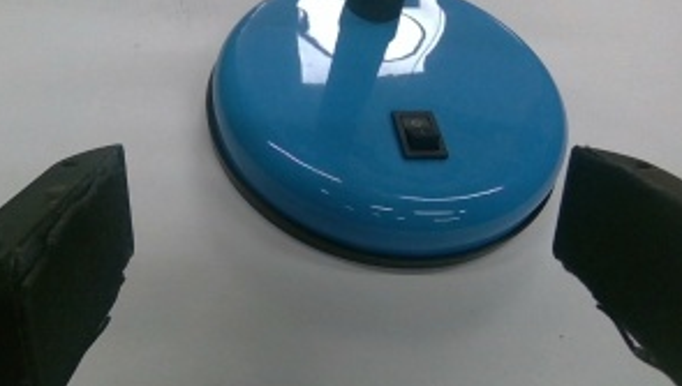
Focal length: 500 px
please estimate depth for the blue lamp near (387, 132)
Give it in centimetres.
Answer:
17.6 cm from the camera.
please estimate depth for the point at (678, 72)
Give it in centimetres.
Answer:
27.2 cm from the camera.
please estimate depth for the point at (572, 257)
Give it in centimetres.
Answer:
10.2 cm from the camera.
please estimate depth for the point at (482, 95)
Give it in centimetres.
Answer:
19.6 cm from the camera.
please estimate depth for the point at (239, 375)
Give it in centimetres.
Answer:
14.4 cm from the camera.
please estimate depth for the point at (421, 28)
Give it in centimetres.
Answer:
21.3 cm from the camera.
